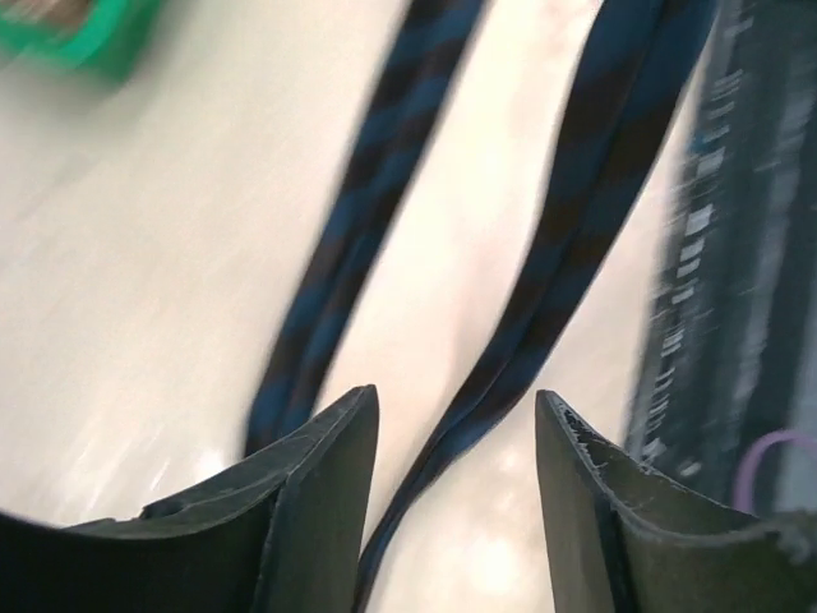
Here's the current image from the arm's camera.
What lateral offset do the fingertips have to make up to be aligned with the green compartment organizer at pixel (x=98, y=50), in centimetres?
About 18.4 centimetres to the left, I think.
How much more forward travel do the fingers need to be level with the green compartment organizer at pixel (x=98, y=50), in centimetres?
Approximately 19.5 centimetres.
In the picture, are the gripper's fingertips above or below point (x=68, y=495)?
In the picture, the gripper's fingertips are above point (x=68, y=495).
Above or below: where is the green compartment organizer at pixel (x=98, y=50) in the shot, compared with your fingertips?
The green compartment organizer at pixel (x=98, y=50) appears above the fingertips in the shot.
